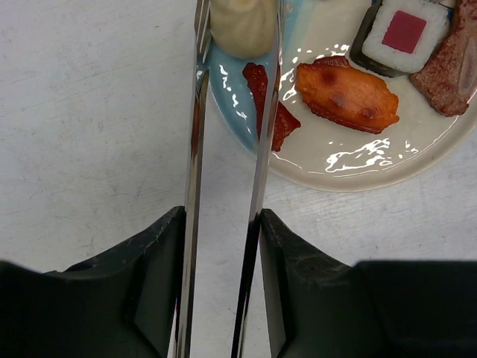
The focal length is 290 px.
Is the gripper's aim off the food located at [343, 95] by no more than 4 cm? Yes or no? no
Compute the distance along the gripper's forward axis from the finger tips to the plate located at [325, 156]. 8.1 cm
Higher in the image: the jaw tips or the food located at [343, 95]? the food located at [343, 95]
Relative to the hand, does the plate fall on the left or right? right
